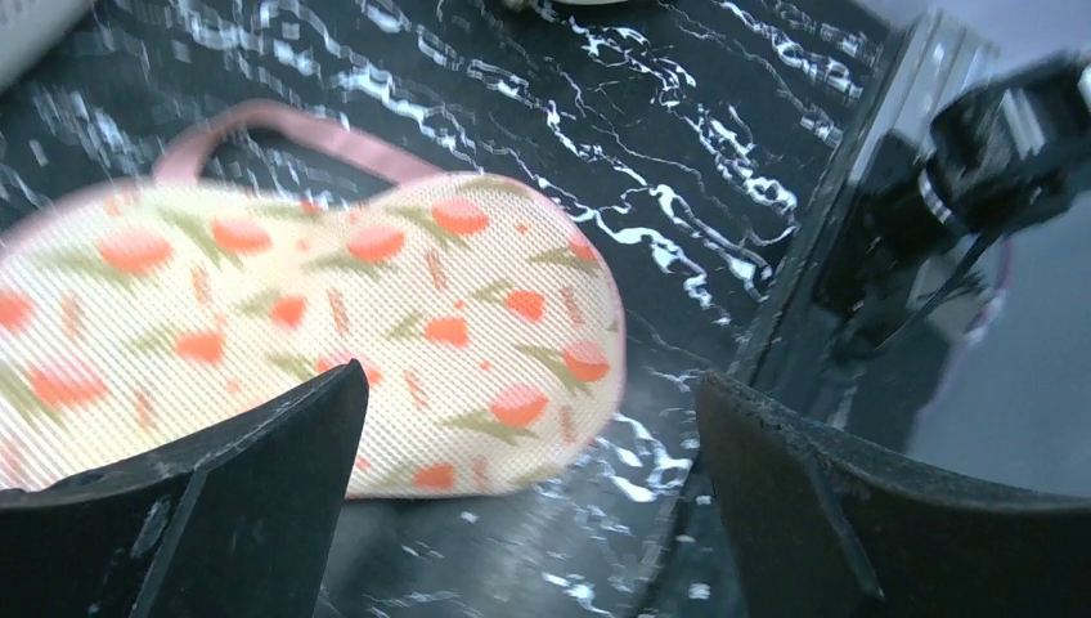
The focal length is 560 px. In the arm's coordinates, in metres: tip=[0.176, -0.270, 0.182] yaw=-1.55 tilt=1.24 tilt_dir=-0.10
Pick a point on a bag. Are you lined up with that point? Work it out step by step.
Bag: at (194, 290)
Going straight down, the gripper lands at: (449, 441)
Gap right in the picture ≈ -0.125 m
Gap up in the picture ≈ 0.069 m
Picture right, in the arm's axes = (cos(yaw), sin(yaw)) = (cos(-1.55), sin(-1.55)) = (0.021, -1.000)
Picture up, in the arm's axes = (-sin(yaw), cos(yaw)) = (1.000, 0.021)
Move = gap right × picture right + gap up × picture up = -0.125 × (0.021, -1.000) + 0.069 × (1.000, 0.021) = (0.066, 0.126) m
New position = tip + move = (0.176, -0.270) + (0.066, 0.126) = (0.242, -0.144) m
Length of the move = √(0.066² + 0.126²) = 0.142 m
Lined up (within 0.02 m)? 0.142 ≥ 0.02, so no
